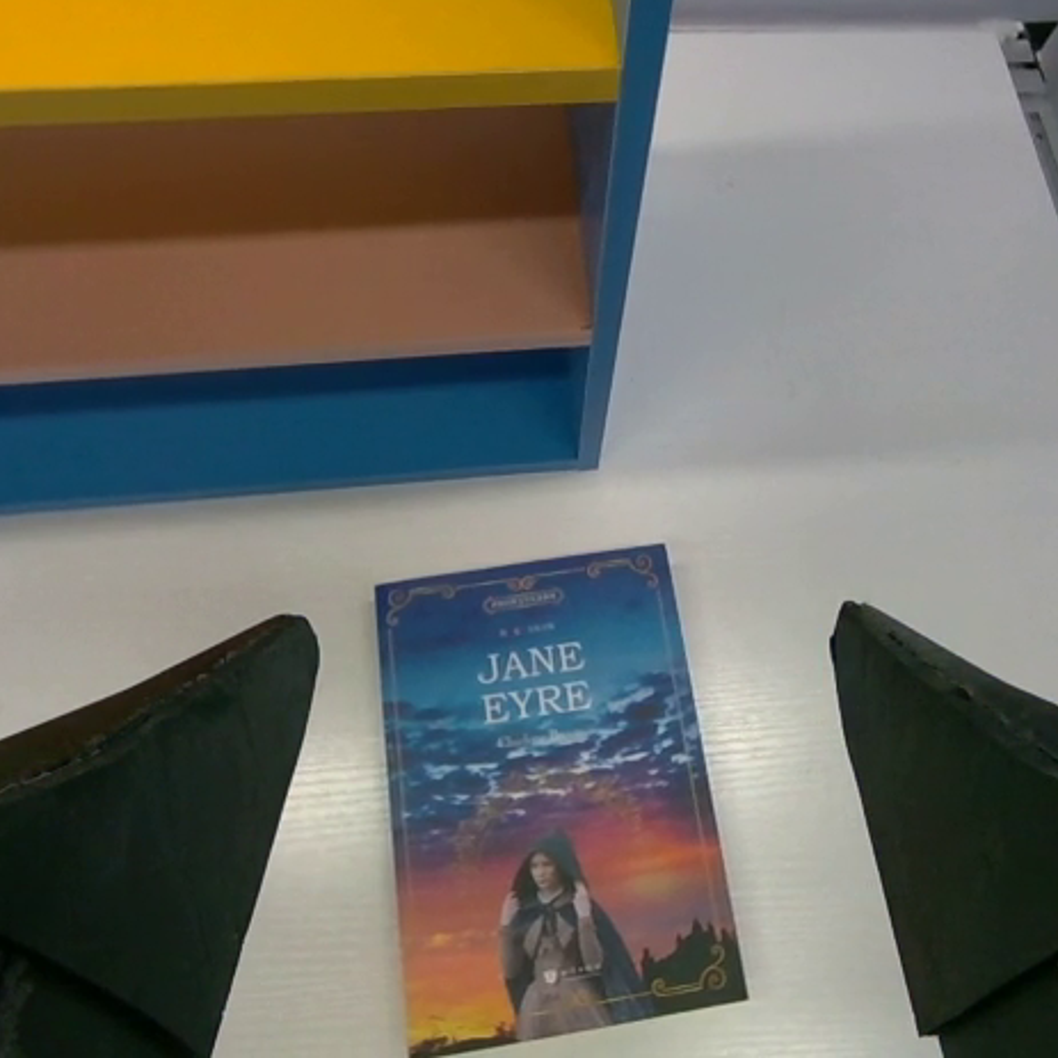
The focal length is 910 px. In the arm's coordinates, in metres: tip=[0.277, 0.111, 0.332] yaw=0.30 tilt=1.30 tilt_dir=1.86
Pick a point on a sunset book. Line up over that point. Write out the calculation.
Sunset book: at (560, 869)
Spot straight below the gripper: (564, 818)
Error right in the image: about -0.001 m
Error up in the image: about -0.021 m
Image right, in the arm's axes = (cos(yaw), sin(yaw)) = (cos(0.30), sin(0.30)) = (0.955, 0.296)
Image up, in the arm's axes = (-sin(yaw), cos(yaw)) = (-0.296, 0.955)
Move = error right * image right + error up * image up = -0.001 * (0.955, 0.296) + (-0.021) * (-0.296, 0.955) = (0.005, -0.020) m
Target = tip + move = (0.277, 0.111) + (0.005, -0.020) = (0.282, 0.091) m
Length of the move = sqrt(0.005^2 + (-0.020)^2) = 0.021 m
Lined up before moving (within 0.02 m)? 0.021 >= 0.02, so no
